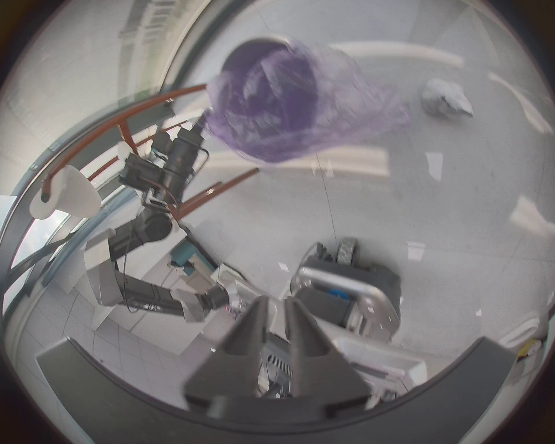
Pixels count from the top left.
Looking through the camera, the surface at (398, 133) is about 10.8 inches away.
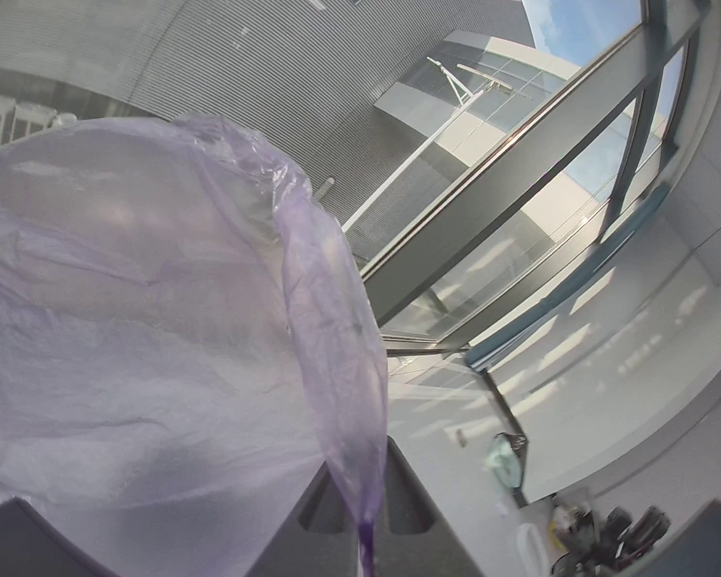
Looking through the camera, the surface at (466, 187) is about 27.0 inches away.
